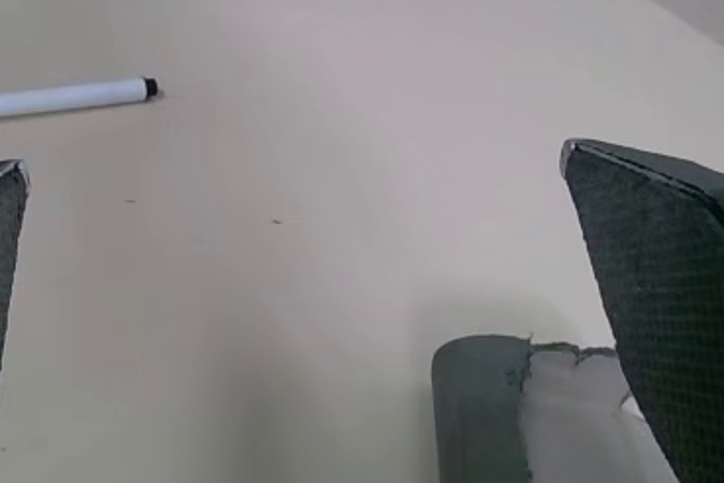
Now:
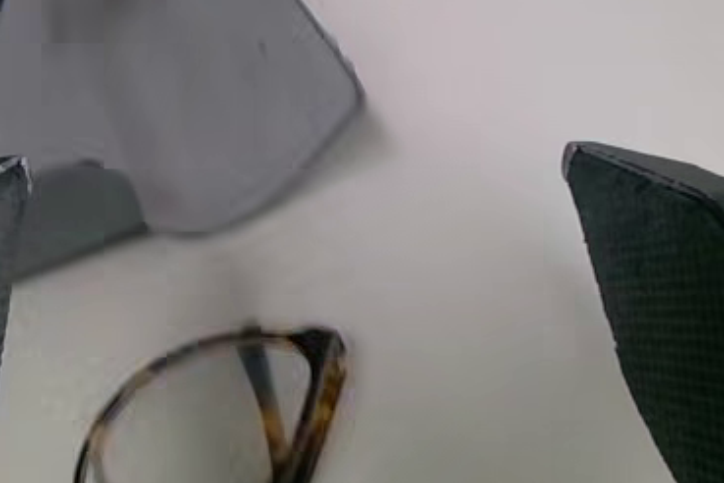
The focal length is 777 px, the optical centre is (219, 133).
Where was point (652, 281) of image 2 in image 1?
on the gripper
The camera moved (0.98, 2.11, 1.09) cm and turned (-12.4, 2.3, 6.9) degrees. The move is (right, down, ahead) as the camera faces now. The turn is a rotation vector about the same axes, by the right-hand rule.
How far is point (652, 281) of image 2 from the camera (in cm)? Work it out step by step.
Match in image 1: it moves with the camera, so can't triangulate
Estimated depth ≈ 8.2 cm
